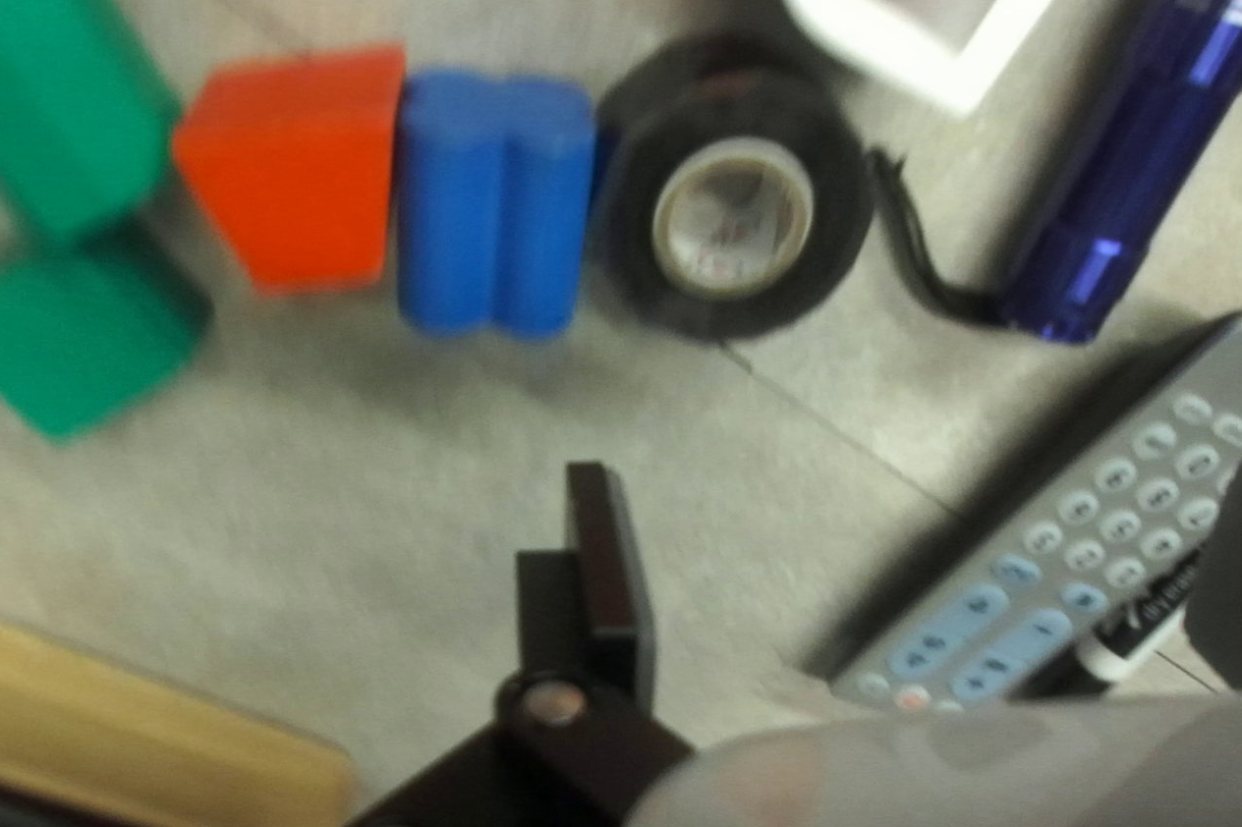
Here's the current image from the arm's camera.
Which has the narrower real-world width, the red-orange block seen at (x=287, y=130) or the tape roll?
A) the tape roll
B) the red-orange block
Answer:
B
Getting the red-orange block seen at (x=287, y=130) to the blue block seen at (x=496, y=134) means moving it which way on screen, right or left?
A) left
B) right
Answer:
B
In comparison with the tape roll, is the blue block seen at (x=496, y=134) positioned left or right in the photo?
A) left
B) right
Answer:
A
Is the measured width of the blue block seen at (x=496, y=134) above 19 mm?
A) No
B) Yes
Answer:
B
